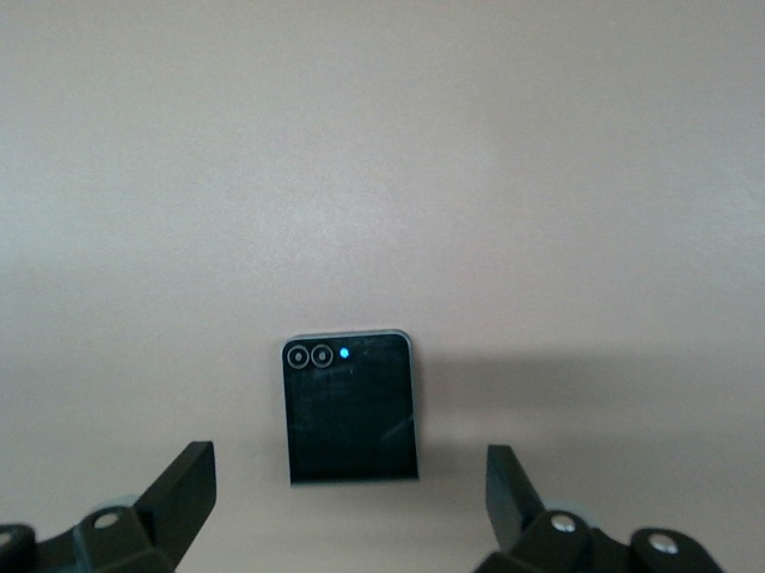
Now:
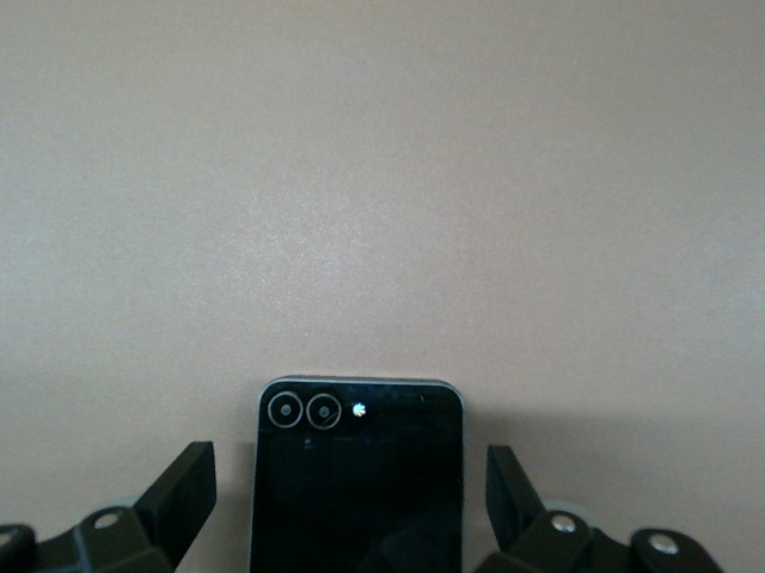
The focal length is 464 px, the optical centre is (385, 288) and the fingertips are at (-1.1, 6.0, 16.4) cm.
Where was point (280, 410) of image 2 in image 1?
[295, 357]
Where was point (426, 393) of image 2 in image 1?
[386, 339]
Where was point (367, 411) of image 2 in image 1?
[350, 353]
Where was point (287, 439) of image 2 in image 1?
[302, 375]
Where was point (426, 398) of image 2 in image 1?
[386, 343]
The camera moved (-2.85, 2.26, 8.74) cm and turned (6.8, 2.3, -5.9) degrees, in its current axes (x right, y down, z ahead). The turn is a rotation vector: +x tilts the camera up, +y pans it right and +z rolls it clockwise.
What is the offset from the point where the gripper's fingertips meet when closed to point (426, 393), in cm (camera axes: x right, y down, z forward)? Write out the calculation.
Match in image 1: (386, 339)
Lens distortion: small
Corrected for the turn = (386, 339) rotated by (-6.8, -2.3, 5.9) degrees = (359, 395)
Parallax in x = 359 − 426 = -67 px
Pixels from centre = 359 − 385 = -26 px
Depth = (focal length × move right − pixels from centre × move ahead) / parallax = (464 × (-2.85) − (-26) × 8.74) / (-67) = (-1322.4 − (-227.24)) / (-67) = -1095.16 / (-67) = 16.3 cm
Right of the camera = (x − centre x) × depth / focal length = (426 − 385) × 16.3 / 464 = 1.4 cm
Down from the camera = (y − centre y) × depth / focal length = (393 − 288) × 16.3 / 464 = 3.7 cm
From the fingertips = (right, down, depth) − fingertips = (1.4, 3.7, 16.3) − (-1.1, 6.0, 16.4) = (2.5, -2.3, -0.1) cm
Would closing now pinch that exact spot? no
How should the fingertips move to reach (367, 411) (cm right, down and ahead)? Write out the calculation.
Match in image 1: (350, 353)
Lens distortion: small
Corrected for the turn = (350, 353) rotated by (-6.8, -2.3, 5.9) degrees = (321, 406)
Parallax in x = 321 − 367 = -46 px
Pixels from centre = 321 − 385 = -64 px
Depth = (focal length × move right − pixels from centre × move ahead) / parallax = (464 × (-2.85) − (-64) × 8.74) / (-46) = (-1322.4 − (-559.36)) / (-46) = -763.04 / (-46) = 16.6 cm
Right of the camera = (x − centre x) × depth / focal length = (367 − 385) × 16.6 / 464 = -0.6 cm
Down from the camera = (y − centre y) × depth / focal length = (411 − 288) × 16.6 / 464 = 4.4 cm
From the fingertips = (right, down, depth) − fingertips = (-0.6, 4.4, 16.6) − (-1.1, 6.0, 16.4) = (0.5, -1.6, 0.2) cm
Would closing now pinch that exact spot? maybe
